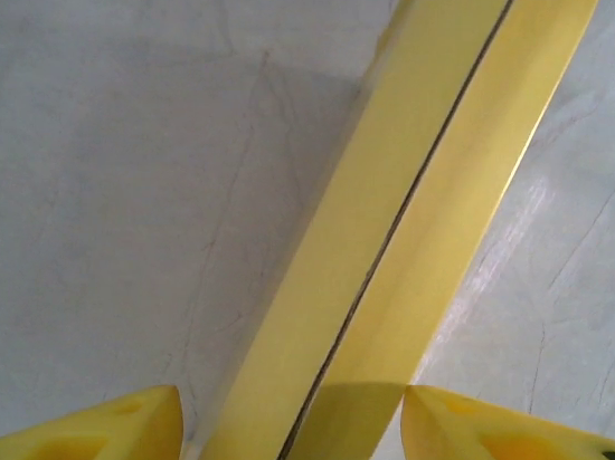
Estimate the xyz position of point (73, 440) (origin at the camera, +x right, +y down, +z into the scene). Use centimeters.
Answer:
(-3.8, 3.4, 6.8)

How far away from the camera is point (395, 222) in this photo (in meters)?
0.084

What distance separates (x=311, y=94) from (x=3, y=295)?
182mm

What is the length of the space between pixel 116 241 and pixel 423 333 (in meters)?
0.171

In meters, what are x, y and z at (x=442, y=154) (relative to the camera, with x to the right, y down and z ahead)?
(0.025, -0.014, 0.084)

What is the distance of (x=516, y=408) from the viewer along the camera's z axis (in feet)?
0.764

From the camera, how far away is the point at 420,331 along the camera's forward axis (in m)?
0.088

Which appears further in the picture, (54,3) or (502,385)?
(502,385)

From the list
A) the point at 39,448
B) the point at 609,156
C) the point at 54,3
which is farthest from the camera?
the point at 609,156

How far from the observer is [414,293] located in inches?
3.41

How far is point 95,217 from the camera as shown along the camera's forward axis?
211 mm

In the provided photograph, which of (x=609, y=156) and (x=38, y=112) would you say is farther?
(x=609, y=156)

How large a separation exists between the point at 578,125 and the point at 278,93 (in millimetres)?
152

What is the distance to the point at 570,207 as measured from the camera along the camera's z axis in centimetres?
23.0

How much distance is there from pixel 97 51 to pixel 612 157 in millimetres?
262

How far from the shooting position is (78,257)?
0.693 ft

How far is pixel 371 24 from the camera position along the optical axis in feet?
0.713

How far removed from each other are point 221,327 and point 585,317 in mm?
189

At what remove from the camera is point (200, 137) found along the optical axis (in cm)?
21.3

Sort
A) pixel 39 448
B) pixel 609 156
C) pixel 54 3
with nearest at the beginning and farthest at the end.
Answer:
pixel 39 448
pixel 54 3
pixel 609 156

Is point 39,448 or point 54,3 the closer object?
point 39,448

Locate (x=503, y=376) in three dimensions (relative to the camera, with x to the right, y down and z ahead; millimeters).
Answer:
(103, 77, 232)

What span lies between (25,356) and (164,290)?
0.079 metres
